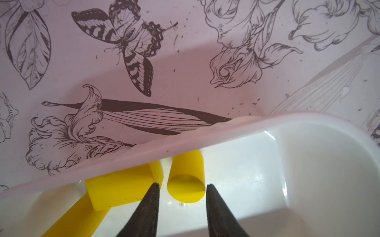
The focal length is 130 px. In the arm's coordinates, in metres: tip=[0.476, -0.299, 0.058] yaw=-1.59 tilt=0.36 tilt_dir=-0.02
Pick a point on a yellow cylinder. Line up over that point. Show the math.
Yellow cylinder: pixel (186, 185)
Spot straight below the gripper: (183, 185)
Offset right in the picture ≈ 0.001 m
Offset up in the picture ≈ 0.000 m
Picture right, in the arm's axes = (cos(yaw), sin(yaw)) = (cos(-1.59), sin(-1.59)) = (-0.019, -1.000)
Picture up, in the arm's axes = (-sin(yaw), cos(yaw)) = (1.000, -0.019)
Move = offset right · picture right + offset up · picture up = 0.001 · (-0.019, -1.000) + 0.000 · (1.000, -0.019) = (0.000, -0.001) m
Goal = tip + move = (0.476, -0.299) + (0.000, -0.001) = (0.476, -0.300) m
Length of the move = √(0.000² + (-0.001)²) = 0.001 m
Already lined up (within 0.02 m)? 0.001 < 0.02, so yes
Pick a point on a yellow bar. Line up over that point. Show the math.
Yellow bar: pixel (119, 190)
Spot straight below the gripper: (183, 185)
Offset right in the picture ≈ -0.053 m
Offset up in the picture ≈ -0.008 m
Picture right, in the arm's axes = (cos(yaw), sin(yaw)) = (cos(-1.59), sin(-1.59)) = (-0.019, -1.000)
Picture up, in the arm's axes = (-sin(yaw), cos(yaw)) = (1.000, -0.019)
Move = offset right · picture right + offset up · picture up = -0.053 · (-0.019, -1.000) + (-0.008) · (1.000, -0.019) = (-0.007, 0.053) m
Goal = tip + move = (0.476, -0.299) + (-0.007, 0.053) = (0.469, -0.246) m
Length of the move = √((-0.007)² + 0.053²) = 0.053 m
Already lined up (within 0.02 m)? 0.053 ≥ 0.02, so no
